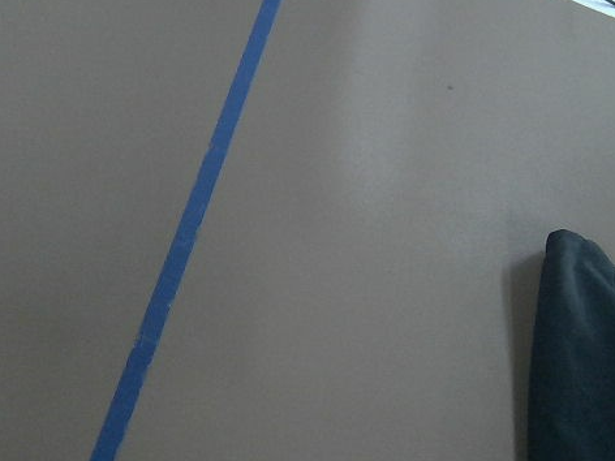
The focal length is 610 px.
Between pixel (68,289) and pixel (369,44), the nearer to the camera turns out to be pixel (68,289).
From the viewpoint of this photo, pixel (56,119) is 30.8 centimeters away.
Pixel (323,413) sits 27.8 centimeters from the camera.
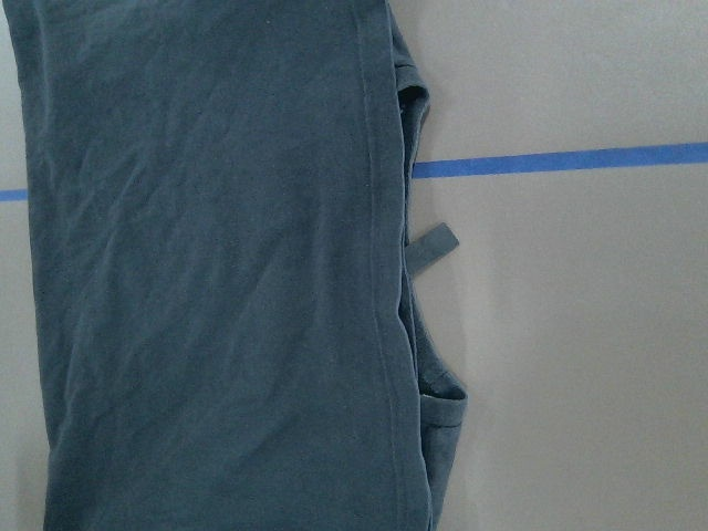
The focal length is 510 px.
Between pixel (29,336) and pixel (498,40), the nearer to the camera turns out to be pixel (498,40).
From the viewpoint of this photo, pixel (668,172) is 25.3 centimeters away.
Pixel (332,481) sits 31.5 centimeters from the camera.
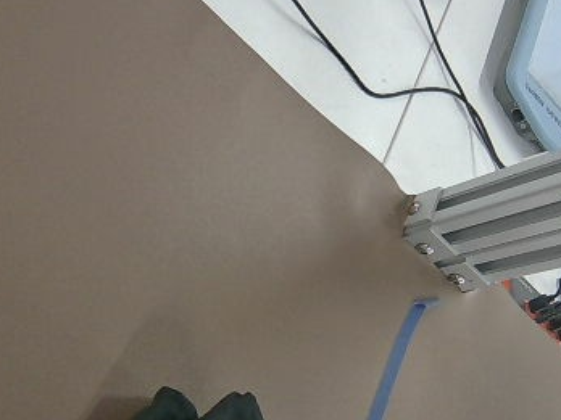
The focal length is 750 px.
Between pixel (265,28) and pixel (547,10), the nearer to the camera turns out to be pixel (265,28).
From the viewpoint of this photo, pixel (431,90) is 68.7 centimeters away.
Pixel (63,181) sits 33.3 centimeters from the camera.
